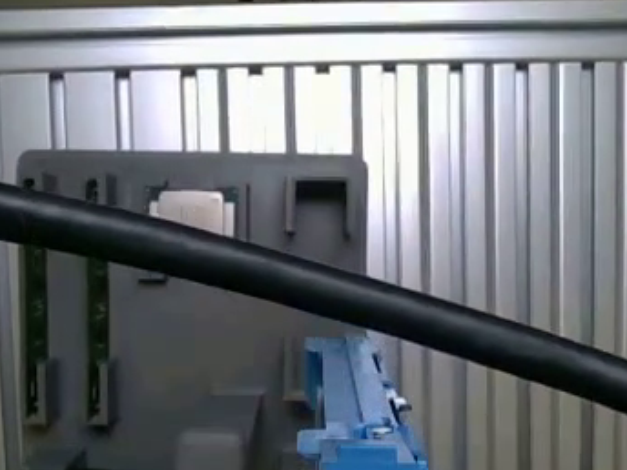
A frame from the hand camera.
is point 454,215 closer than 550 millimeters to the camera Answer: yes
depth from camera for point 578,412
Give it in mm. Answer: I'd estimate 432 millimeters.
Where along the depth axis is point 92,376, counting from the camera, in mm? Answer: Somewhere near 402 millimeters.
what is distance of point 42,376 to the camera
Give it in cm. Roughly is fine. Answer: Point 42,376 sits about 40 centimeters away.
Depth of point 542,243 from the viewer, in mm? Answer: Point 542,243 sits about 436 millimeters away.
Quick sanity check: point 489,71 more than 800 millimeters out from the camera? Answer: no
